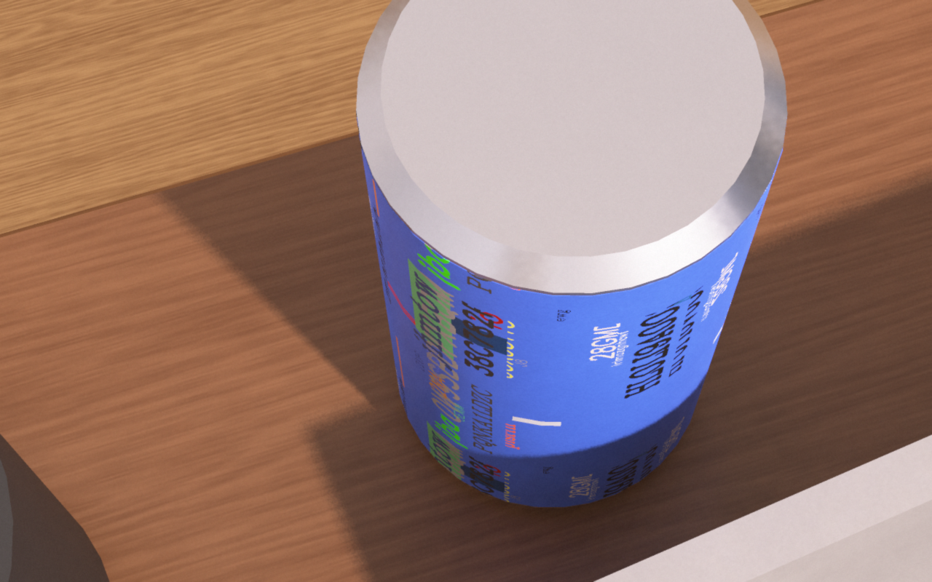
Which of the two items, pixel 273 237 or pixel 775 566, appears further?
pixel 273 237

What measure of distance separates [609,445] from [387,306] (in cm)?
4.9

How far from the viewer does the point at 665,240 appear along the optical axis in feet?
0.782

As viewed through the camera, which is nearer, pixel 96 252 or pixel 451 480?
pixel 451 480

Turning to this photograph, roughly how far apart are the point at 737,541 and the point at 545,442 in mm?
48

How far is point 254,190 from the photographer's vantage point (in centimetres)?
37.9

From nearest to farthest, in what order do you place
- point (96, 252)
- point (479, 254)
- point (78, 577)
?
1. point (479, 254)
2. point (78, 577)
3. point (96, 252)

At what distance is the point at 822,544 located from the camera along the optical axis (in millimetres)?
268

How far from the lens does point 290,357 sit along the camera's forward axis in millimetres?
363

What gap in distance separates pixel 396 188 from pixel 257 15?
4.186 ft

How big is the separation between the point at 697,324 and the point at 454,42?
0.062 m

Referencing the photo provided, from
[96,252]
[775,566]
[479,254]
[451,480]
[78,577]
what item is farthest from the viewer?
[96,252]

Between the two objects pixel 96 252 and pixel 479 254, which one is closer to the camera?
pixel 479 254

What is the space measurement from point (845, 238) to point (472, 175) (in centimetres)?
15.5

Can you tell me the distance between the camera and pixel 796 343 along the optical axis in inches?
14.26

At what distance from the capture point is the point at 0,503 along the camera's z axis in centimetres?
26.6

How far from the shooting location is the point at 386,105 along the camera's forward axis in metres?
0.248

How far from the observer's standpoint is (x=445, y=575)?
34.3 centimetres

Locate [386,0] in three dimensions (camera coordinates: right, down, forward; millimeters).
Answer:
(-72, -263, 1490)

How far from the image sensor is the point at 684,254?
24.0 centimetres

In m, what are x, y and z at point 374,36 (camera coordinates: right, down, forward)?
(-0.014, -0.040, 0.256)

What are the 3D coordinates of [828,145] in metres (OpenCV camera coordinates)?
(0.084, -0.034, 0.381)

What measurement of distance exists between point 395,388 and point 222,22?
3.847 feet
